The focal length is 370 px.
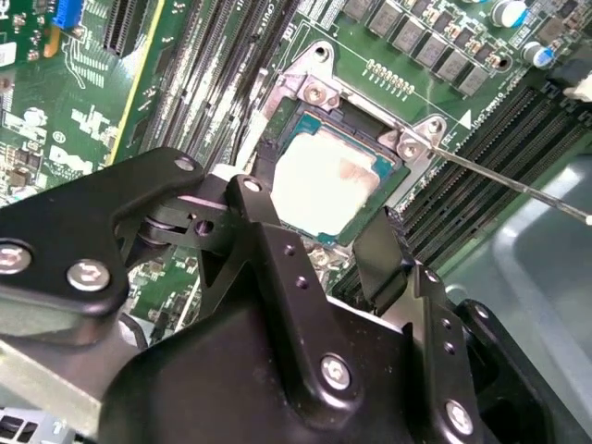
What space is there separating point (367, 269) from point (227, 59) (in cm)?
9.6

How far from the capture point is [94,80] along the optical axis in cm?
14.7

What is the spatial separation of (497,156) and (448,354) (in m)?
0.109

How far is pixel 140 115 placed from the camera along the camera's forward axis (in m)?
0.134

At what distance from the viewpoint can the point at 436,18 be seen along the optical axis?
129 millimetres

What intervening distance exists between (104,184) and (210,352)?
45 mm

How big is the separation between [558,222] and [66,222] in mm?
182

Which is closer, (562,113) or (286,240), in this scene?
(286,240)

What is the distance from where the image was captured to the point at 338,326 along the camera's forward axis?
0.234ft

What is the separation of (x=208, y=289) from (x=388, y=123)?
0.094 metres

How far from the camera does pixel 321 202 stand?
0.167m

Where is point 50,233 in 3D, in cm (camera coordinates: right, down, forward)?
(-4.2, 0.2, 6.3)

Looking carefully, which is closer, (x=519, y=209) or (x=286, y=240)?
(x=286, y=240)

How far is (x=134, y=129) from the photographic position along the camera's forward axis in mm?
136

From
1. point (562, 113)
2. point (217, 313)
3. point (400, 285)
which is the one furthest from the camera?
point (562, 113)

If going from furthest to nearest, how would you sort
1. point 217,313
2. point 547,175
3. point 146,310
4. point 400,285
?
1. point 146,310
2. point 547,175
3. point 400,285
4. point 217,313

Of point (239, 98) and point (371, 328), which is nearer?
point (371, 328)

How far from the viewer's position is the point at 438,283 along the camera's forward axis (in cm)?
11.9

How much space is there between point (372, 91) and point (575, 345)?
0.121 meters

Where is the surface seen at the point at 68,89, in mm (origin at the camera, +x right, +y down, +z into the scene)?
(-93, -54, 149)

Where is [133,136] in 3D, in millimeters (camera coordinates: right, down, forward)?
(-61, -32, 139)

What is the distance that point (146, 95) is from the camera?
0.130 meters

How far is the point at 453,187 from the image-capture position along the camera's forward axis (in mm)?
168
